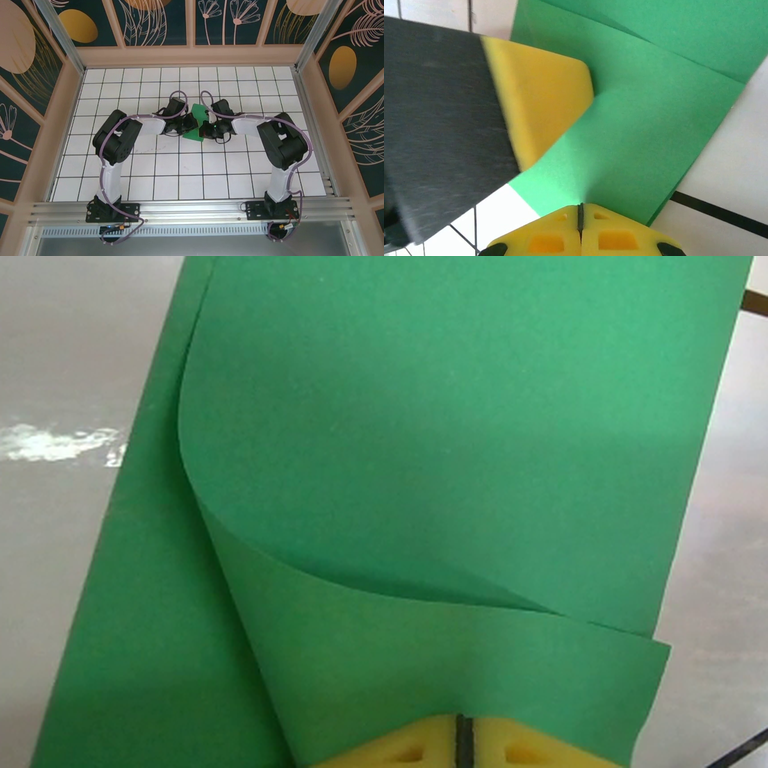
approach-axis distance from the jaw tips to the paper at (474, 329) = 0.02 m
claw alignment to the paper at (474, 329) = 0.00 m to the right; 0.05 m up
